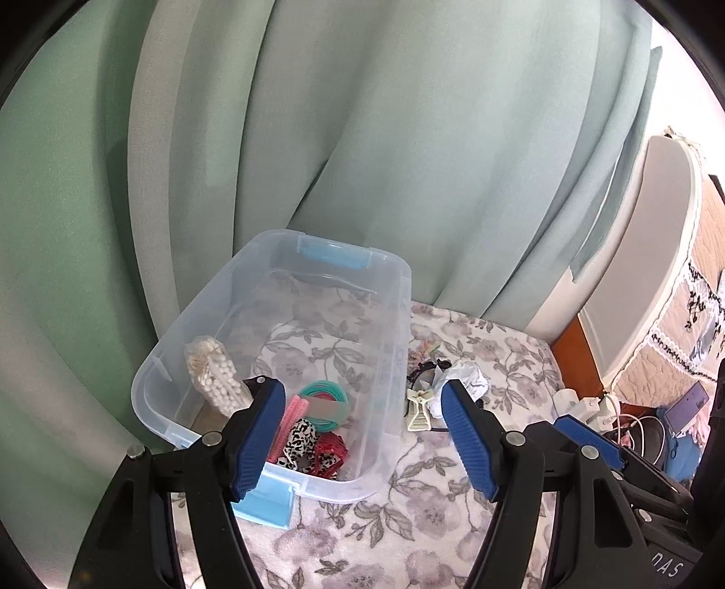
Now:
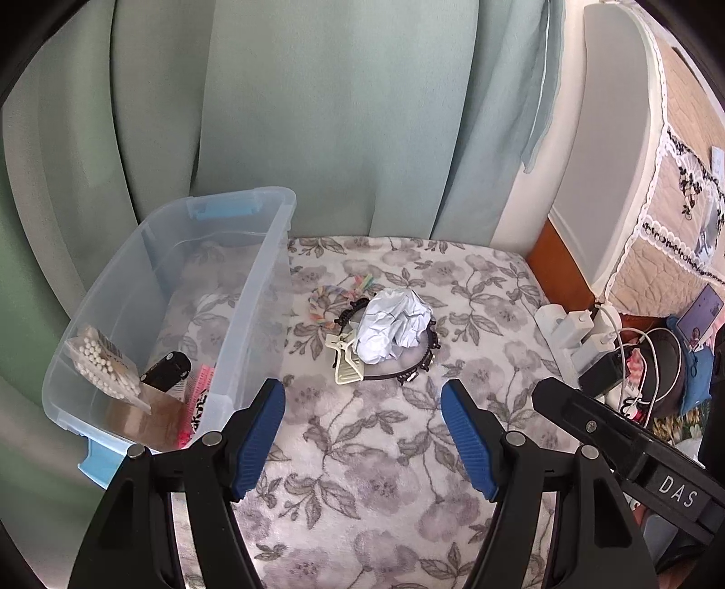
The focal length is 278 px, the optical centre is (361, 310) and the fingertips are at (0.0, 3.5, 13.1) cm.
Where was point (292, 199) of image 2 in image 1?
[407, 271]
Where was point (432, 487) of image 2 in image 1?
[469, 520]
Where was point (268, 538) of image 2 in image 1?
[332, 554]
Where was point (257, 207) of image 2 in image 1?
[367, 264]
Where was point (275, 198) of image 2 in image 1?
[390, 264]
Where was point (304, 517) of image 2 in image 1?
[368, 537]
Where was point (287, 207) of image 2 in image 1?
[405, 279]
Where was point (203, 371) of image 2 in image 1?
[295, 401]
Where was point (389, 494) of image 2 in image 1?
[438, 522]
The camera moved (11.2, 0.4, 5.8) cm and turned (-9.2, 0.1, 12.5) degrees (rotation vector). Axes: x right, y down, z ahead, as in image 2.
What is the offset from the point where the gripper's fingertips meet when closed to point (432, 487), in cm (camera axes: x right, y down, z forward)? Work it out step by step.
In image 1: (469, 520)
Lens distortion: too large to triangulate
Estimated depth ≈ 23.2 cm
Right of the camera ≈ 7.0 cm
Down from the camera ≈ 17.8 cm
From the fingertips = (right, down, depth) − fingertips = (7.0, 17.8, 23.2) − (0.0, 3.5, 13.1) = (7.0, 14.3, 10.1) cm
Between the fingers? no
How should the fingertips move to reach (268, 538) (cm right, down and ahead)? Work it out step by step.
In image 1: (332, 554)
Lens distortion: too large to triangulate
Estimated depth ≈ 19.0 cm
Right of the camera ≈ -9.1 cm
Down from the camera ≈ 22.1 cm
From the fingertips = (right, down, depth) − fingertips = (-9.1, 22.1, 19.0) − (0.0, 3.5, 13.1) = (-9.1, 18.6, 5.9) cm
Between the fingers? no
